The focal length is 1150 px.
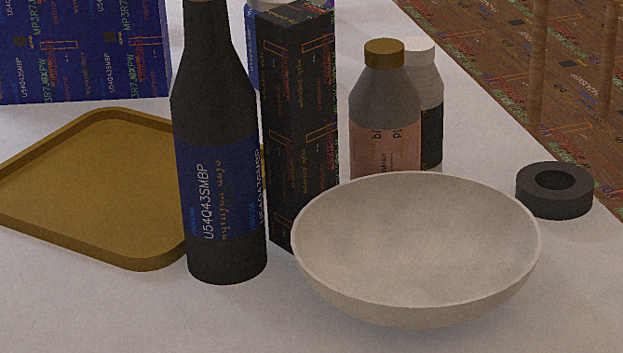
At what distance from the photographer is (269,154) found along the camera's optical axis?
842mm

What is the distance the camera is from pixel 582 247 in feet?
2.831

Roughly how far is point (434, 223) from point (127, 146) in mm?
306

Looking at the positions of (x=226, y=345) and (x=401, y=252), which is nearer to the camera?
(x=226, y=345)

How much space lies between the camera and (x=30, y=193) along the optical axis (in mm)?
957

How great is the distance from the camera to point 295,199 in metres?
0.838

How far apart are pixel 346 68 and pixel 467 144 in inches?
7.74

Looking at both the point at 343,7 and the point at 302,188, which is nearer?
the point at 302,188

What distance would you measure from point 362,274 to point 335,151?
0.304 feet

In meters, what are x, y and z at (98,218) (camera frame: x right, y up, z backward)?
(-0.171, -0.034, -0.919)

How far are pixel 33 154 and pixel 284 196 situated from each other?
27.6cm

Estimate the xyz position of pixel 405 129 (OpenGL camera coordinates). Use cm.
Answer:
(7.1, 3.5, -86.4)

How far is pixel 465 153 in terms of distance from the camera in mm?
995

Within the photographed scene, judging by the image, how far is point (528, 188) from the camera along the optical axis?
2.962ft

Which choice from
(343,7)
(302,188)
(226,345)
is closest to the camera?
(226,345)

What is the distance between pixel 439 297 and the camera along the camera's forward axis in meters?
0.808

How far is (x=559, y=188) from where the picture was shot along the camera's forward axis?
93.4 cm
